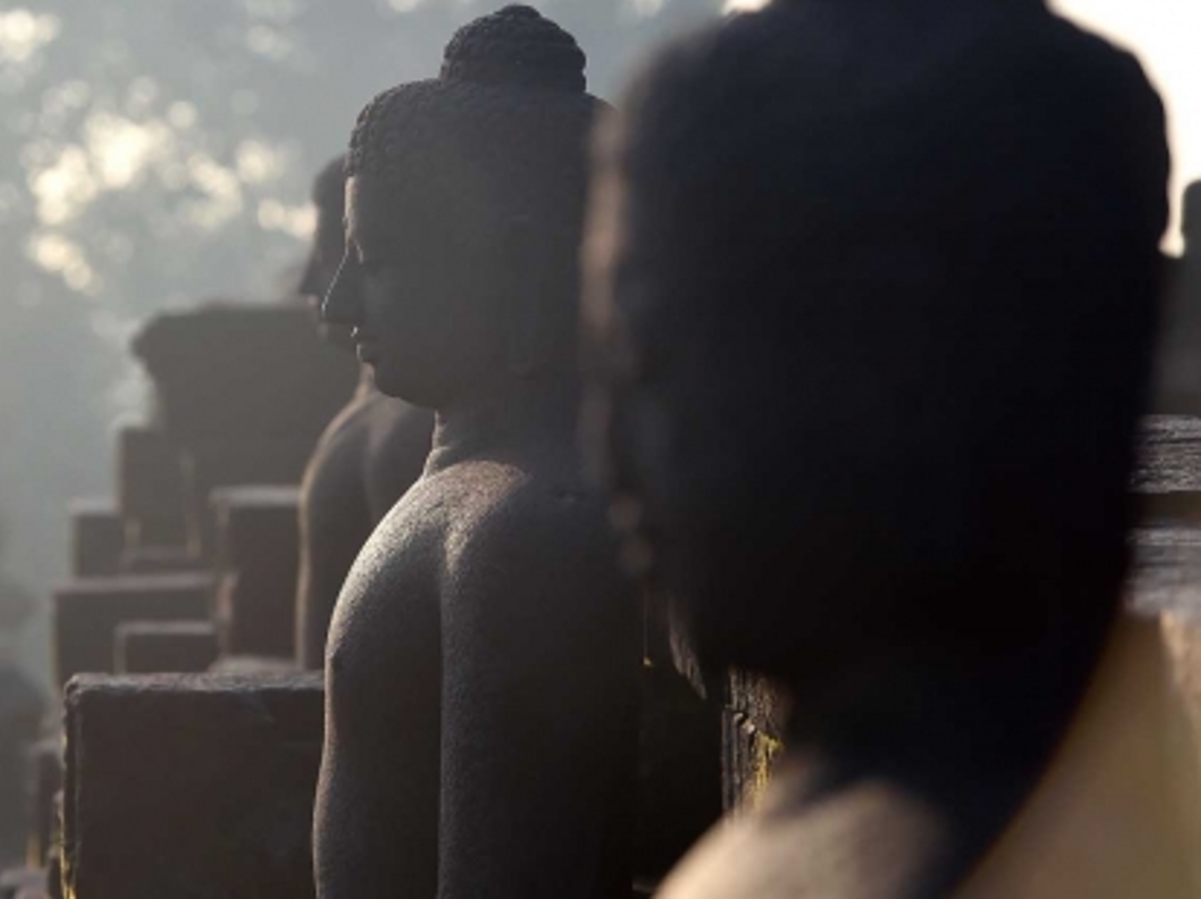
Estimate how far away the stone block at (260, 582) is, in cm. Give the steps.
Opposite edges: (257, 486), (257, 657)
Real size ≈ 39.9 cm
Size in the image = 657 − 486 = 171 px
Focal length ≈ 4740 px
Distance from the camera = focal length × real size / size in the image = 4740 × 39.9 / 171 = 1106.0 cm
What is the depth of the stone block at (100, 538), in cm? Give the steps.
Opposite edges: (97, 499), (97, 576)
Real size ≈ 32.8 cm
Size in the image = 576 − 499 = 77 px
Distance from the camera = focal length × real size / size in the image = 4740 × 32.8 / 77 = 2019.1 cm
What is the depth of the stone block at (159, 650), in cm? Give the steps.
Opposite edges: (114, 646), (218, 646)
Real size ≈ 27.0 cm
Size in the image = 218 − 114 = 104 px
Distance from the camera = focal length × real size / size in the image = 4740 × 27.0 / 104 = 1230.6 cm
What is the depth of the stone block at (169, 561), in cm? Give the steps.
Opposite edges: (120, 566), (207, 562)
Real size ≈ 32.8 cm
Size in the image = √((207 − 120)² + (566 − 562)²) = 87 px
Distance from the camera = focal length × real size / size in the image = 4740 × 32.8 / 87 = 1787.0 cm
